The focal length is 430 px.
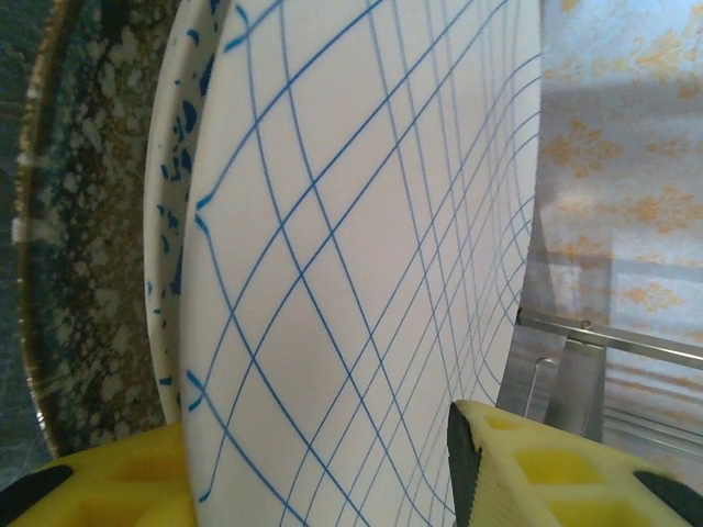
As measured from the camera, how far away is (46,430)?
2.90 inches

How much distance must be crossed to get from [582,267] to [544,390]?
0.516ft

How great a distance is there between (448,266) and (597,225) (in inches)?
11.19

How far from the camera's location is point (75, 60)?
69 millimetres

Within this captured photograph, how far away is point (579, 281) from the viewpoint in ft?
1.570

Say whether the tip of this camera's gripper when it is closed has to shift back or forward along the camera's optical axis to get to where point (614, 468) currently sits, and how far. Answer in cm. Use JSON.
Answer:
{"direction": "back", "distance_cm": 3.1}

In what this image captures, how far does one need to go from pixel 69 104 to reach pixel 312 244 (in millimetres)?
53

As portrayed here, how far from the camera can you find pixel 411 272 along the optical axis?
0.497 feet

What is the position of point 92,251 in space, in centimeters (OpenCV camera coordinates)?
(-4.8, -0.2, 8.1)

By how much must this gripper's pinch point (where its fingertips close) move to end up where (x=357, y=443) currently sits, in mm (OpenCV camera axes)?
(2, 22, 43)

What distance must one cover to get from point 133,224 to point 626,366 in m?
0.695

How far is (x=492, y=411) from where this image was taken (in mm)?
84

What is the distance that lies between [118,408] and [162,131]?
5.7 centimetres

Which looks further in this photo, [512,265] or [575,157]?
[575,157]

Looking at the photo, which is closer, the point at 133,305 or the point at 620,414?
the point at 133,305

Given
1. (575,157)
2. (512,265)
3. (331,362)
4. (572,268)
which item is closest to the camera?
(331,362)

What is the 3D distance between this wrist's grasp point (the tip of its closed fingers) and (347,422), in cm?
3.8

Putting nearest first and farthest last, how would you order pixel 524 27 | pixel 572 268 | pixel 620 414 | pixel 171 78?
pixel 171 78, pixel 524 27, pixel 572 268, pixel 620 414

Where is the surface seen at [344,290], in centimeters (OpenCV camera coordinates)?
(0.0, 0.7, 11.6)

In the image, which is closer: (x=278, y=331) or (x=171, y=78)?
(x=171, y=78)

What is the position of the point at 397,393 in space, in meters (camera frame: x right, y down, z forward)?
(0.019, 0.047, 0.158)

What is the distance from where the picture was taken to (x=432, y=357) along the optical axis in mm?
181

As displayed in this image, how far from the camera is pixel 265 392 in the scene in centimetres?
9.1

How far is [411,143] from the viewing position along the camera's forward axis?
0.133 meters

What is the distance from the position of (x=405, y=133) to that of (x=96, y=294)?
92 millimetres

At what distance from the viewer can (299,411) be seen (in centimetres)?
10.5

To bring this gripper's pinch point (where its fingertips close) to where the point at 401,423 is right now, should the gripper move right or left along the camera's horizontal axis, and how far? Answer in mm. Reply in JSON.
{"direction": "right", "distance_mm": 20}
